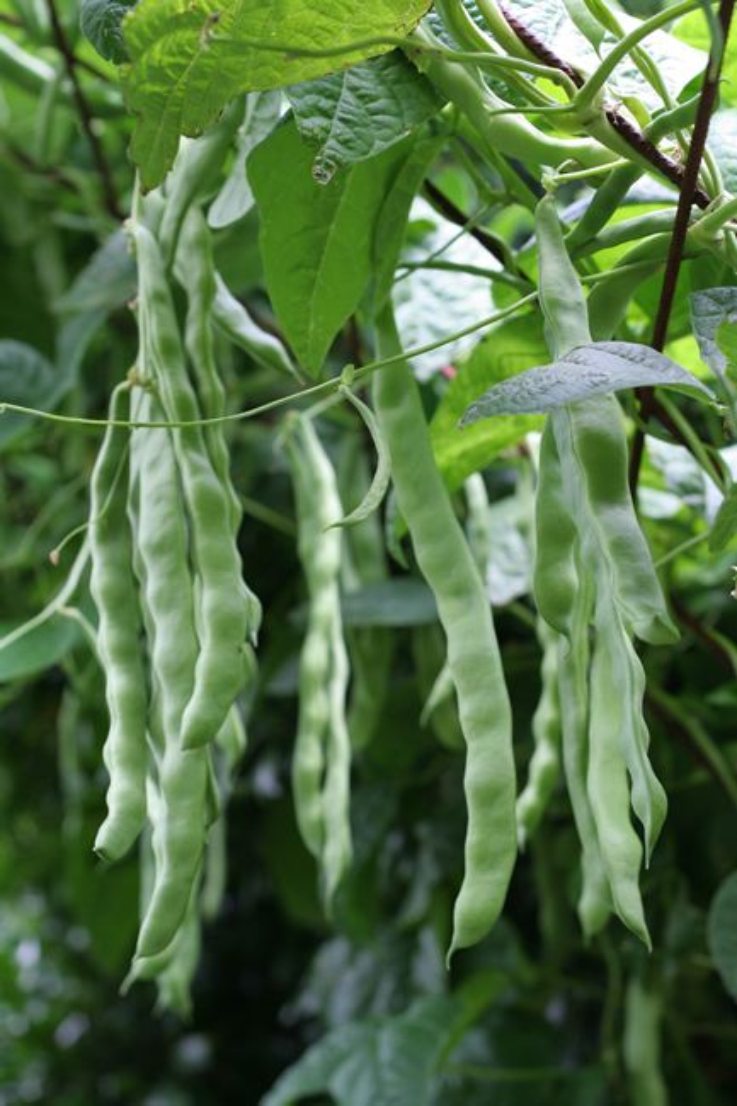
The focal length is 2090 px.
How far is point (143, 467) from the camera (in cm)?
65.3
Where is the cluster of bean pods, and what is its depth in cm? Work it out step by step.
Position in the image: (172, 601)
Opposite edges: (172, 1003), (199, 152)
Size in the image = sqrt((199 - 172)^2 + (1003 - 152)^2) = 851 px
True size: about 26.4 cm
Depth = focal length * true size / size in the image = 2090 * 26.4 / 851 = 64.8 cm
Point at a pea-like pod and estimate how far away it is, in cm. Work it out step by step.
Position in the image: (465, 645)
Opposite edges: (388, 308), (491, 926)
Size in the image = sqrt((491 - 388)^2 + (926 - 308)^2) = 627 px
True size: about 18.8 cm
Depth = focal length * true size / size in the image = 2090 * 18.8 / 627 = 62.7 cm
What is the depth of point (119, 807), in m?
0.622
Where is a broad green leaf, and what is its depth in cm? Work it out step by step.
Position in the image: (317, 237)
Opposite edges: (293, 121), (317, 373)
Size in the image = sqrt((317 - 293)^2 + (373 - 121)^2) = 253 px
True size: about 8.2 cm
Depth = focal length * true size / size in the image = 2090 * 8.2 / 253 = 67.7 cm
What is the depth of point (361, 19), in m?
0.596
